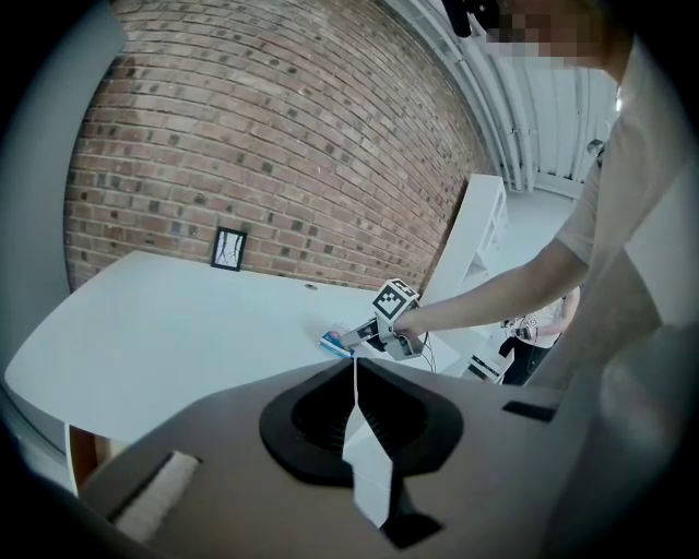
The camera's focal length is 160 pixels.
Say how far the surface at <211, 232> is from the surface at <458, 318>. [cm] 79.6 cm.
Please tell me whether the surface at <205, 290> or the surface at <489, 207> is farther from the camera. The surface at <489, 207>.
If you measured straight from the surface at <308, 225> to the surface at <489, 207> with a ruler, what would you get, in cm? 133.4 cm.
